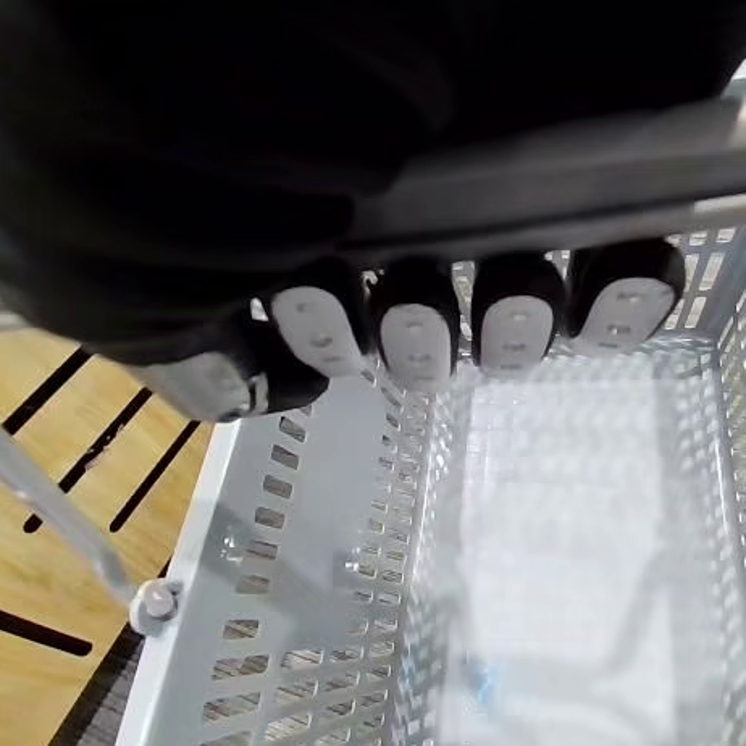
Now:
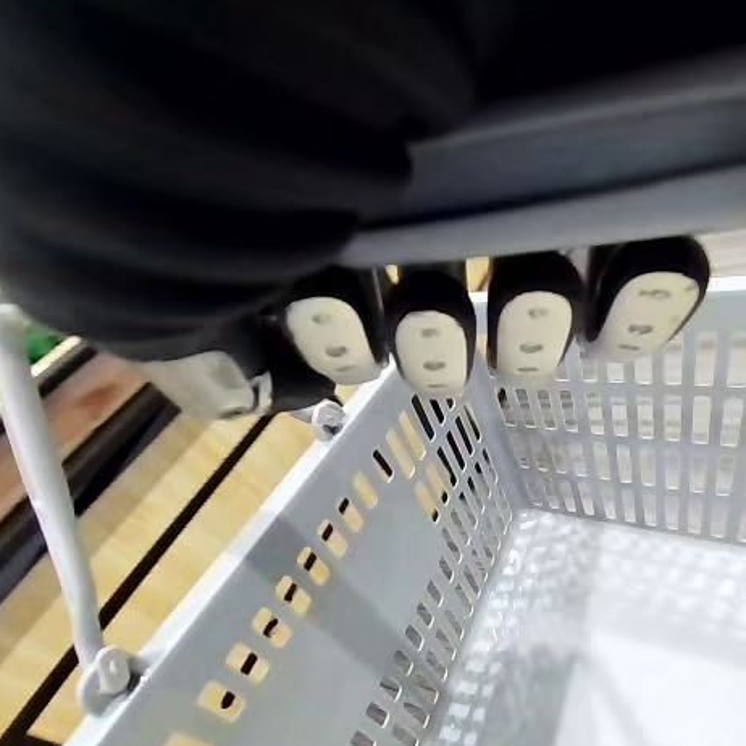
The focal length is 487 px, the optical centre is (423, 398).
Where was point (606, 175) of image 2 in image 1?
on the gripper
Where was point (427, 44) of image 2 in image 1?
on the gripper
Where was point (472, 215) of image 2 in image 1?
on the gripper
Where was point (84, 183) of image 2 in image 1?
on the gripper
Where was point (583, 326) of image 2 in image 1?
on the gripper
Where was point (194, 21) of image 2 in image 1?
on the gripper
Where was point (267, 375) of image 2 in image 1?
on the gripper
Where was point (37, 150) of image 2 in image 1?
on the gripper
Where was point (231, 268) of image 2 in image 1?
on the gripper
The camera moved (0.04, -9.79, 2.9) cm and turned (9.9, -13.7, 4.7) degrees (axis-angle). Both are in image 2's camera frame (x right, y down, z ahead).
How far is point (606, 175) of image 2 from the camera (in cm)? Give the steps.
Match in image 1: it moves with the camera, so can't triangulate
Estimated depth ≈ 6.0 cm
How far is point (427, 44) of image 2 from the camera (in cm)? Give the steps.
Match in image 1: it moves with the camera, so can't triangulate
Estimated depth ≈ 4.9 cm
